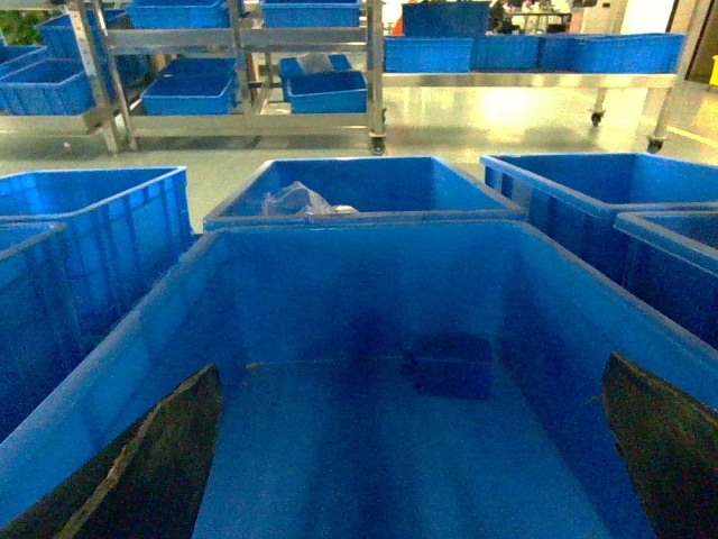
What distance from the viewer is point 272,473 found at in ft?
1.229

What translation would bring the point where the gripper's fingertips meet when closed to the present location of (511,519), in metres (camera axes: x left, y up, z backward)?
(-0.095, -0.153, -0.233)

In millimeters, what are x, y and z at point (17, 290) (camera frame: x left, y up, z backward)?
(315, -8, -403)

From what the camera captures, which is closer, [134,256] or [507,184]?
[134,256]

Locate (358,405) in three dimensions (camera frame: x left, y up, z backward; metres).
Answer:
(0.012, -0.122, -0.445)

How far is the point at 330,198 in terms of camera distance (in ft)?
3.044

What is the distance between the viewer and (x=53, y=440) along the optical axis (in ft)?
0.607

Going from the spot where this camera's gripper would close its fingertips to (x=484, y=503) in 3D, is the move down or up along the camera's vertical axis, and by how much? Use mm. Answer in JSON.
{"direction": "down", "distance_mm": 148}

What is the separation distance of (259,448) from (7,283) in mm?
262

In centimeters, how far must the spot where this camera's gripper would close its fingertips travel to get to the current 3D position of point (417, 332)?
40.8

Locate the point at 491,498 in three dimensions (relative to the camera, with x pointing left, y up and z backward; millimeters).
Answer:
(-94, -168, -351)

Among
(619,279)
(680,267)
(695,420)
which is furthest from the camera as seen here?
(619,279)

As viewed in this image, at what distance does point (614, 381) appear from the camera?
9.5 centimetres

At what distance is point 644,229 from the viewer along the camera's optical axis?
16.86 inches

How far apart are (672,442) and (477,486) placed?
1.032 ft

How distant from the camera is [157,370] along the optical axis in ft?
0.927

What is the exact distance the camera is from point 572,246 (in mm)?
575

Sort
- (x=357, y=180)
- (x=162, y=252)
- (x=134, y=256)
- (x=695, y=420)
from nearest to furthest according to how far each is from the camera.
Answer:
(x=695, y=420) < (x=134, y=256) < (x=162, y=252) < (x=357, y=180)

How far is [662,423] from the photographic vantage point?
0.268ft

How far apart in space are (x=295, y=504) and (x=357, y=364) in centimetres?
17.9

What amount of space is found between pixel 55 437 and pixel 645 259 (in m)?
0.473

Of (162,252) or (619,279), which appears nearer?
(619,279)

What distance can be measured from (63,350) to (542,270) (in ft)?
1.587

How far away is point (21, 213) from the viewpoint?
2.748 ft

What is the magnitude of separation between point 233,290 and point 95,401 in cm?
26.0

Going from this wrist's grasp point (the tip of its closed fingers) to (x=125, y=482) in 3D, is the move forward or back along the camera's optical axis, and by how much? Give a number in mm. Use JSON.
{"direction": "back", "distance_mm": 32}
